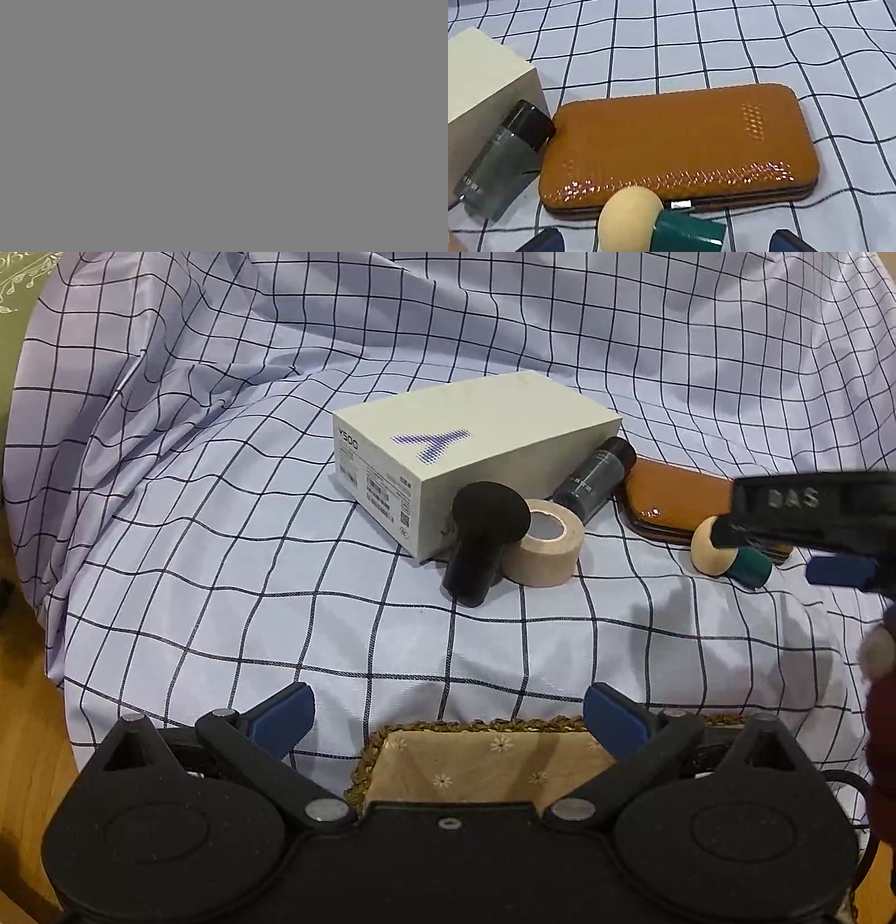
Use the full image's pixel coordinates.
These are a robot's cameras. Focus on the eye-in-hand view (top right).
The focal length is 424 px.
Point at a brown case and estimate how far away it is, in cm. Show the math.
Location: (681, 149)
Edge pixels: (542, 163), (811, 138)
Size in pixels = √((811 - 542)² + (163 - 138)²) = 270 px
True size ≈ 15.0 cm
Depth = focal length × true size / size in pixels = 424 × 15.0 / 270 = 23.6 cm
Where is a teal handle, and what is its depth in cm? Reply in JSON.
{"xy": [688, 241], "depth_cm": 18.0}
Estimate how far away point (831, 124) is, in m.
0.25
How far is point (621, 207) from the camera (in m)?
0.18
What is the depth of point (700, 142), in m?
0.23
